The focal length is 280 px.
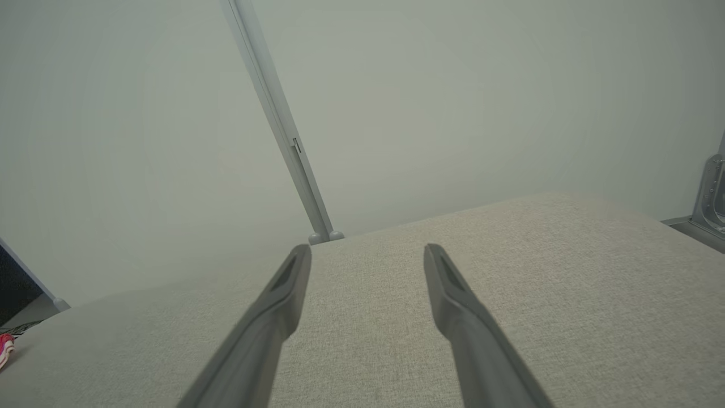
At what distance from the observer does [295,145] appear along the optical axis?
0.680 m

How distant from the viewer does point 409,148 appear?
667 millimetres

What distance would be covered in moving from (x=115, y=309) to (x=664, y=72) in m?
1.175

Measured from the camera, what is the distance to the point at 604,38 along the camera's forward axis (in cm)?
54.5

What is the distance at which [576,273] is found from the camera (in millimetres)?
262

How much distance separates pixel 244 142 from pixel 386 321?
60.4 centimetres

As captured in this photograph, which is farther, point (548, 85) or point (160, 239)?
point (160, 239)

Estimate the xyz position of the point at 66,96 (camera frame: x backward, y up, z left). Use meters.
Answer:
(-0.638, 0.316, 0.713)

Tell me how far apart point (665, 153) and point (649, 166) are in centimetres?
4.2

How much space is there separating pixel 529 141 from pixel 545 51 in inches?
7.29

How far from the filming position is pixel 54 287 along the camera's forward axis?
91.5 centimetres

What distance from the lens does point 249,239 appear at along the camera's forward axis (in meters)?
0.818

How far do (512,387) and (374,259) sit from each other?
313mm

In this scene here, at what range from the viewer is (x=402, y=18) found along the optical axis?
549 mm

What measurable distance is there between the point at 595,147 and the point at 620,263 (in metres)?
0.546

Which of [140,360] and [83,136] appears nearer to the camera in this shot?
[140,360]

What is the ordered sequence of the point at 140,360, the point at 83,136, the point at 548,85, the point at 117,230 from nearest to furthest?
the point at 140,360
the point at 548,85
the point at 83,136
the point at 117,230

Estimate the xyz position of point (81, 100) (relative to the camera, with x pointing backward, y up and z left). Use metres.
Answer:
(-0.643, 0.307, 0.678)

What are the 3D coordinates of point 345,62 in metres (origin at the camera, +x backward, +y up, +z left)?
(-0.588, 0.348, 0.035)

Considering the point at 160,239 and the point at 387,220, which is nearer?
the point at 387,220

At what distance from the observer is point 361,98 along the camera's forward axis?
0.620 metres

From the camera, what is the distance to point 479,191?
71.4 centimetres

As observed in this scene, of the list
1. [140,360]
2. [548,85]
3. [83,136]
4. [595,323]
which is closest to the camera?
[595,323]
